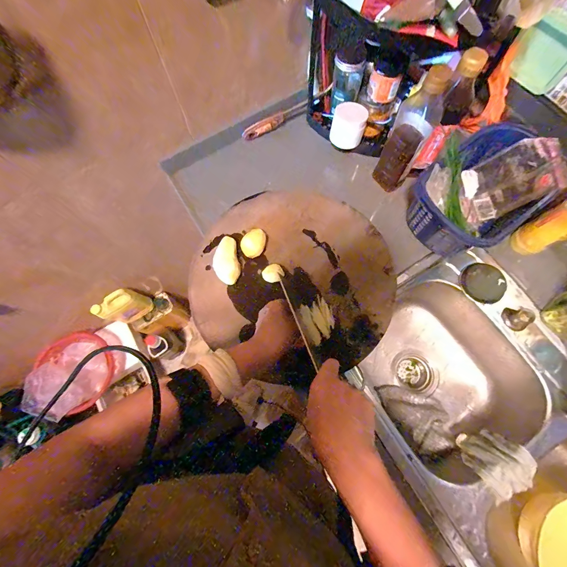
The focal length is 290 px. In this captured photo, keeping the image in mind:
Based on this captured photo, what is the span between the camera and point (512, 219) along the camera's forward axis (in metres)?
0.539

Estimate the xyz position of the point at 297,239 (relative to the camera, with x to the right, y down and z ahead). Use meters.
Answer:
(0.028, -0.085, 0.555)

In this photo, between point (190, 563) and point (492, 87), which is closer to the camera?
point (190, 563)

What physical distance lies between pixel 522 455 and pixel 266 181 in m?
0.770

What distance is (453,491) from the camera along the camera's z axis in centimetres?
47.0

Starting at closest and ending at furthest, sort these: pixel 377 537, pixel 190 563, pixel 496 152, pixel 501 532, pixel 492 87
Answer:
pixel 190 563, pixel 377 537, pixel 492 87, pixel 496 152, pixel 501 532

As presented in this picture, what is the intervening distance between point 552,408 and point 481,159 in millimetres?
477

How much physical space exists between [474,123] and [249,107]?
463 mm

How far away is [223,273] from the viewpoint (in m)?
0.498

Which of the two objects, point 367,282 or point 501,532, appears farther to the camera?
point 501,532

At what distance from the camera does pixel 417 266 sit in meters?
0.576

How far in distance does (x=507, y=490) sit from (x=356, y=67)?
80.1cm

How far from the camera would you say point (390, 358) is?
0.677m

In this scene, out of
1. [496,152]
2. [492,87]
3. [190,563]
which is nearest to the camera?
[190,563]

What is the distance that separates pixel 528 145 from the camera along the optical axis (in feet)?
1.686

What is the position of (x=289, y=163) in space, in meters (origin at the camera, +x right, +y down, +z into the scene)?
(0.015, -0.315, 0.751)

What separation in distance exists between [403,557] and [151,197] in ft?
2.406

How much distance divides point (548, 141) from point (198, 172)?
2.251ft

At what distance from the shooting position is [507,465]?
472mm

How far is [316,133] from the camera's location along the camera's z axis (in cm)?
71.3

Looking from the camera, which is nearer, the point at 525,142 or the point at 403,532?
the point at 403,532

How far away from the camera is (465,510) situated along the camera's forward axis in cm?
46.5

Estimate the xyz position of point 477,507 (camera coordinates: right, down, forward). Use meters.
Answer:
(0.314, 0.363, 0.464)
